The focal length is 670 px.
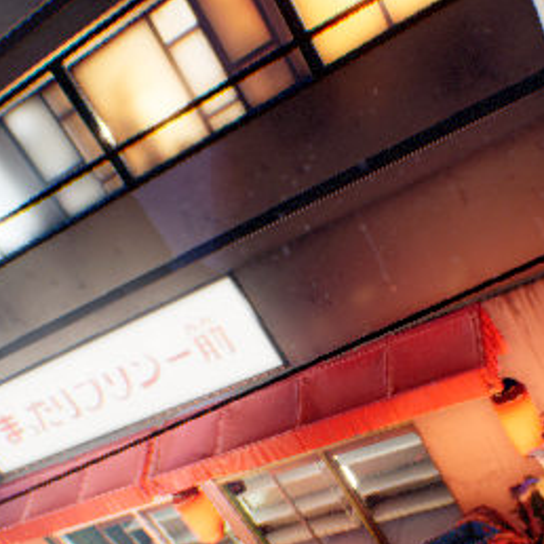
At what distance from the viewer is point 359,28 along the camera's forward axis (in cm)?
824

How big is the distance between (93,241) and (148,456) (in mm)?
3138

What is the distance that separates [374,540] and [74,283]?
631 cm

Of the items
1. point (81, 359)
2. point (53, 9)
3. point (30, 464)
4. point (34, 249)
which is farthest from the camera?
point (30, 464)

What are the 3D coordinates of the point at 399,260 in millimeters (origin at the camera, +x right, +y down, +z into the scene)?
(1595, -107, 8291)

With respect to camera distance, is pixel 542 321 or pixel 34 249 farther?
pixel 34 249

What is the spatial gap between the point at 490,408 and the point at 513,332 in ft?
3.75

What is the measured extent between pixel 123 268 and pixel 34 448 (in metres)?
4.31

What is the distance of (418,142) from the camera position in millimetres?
7428

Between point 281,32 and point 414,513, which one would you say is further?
point 414,513

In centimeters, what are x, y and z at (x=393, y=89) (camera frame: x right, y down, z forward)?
(131, -184, 733)

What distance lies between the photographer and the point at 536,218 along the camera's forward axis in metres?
7.54

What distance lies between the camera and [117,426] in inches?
428

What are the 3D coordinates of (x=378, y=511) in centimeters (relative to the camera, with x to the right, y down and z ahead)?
(191, 431, 1145)

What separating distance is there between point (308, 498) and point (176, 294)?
5.22 meters

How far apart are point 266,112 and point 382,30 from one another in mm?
1630

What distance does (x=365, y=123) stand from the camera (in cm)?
756

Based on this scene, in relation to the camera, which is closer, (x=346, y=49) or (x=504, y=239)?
(x=504, y=239)

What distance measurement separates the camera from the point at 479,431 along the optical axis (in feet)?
27.8

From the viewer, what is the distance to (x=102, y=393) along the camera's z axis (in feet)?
35.0

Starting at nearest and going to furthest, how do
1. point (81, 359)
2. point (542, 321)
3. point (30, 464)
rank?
1. point (542, 321)
2. point (81, 359)
3. point (30, 464)

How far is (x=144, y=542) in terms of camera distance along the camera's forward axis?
13.9 m

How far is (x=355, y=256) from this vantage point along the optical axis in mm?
8468
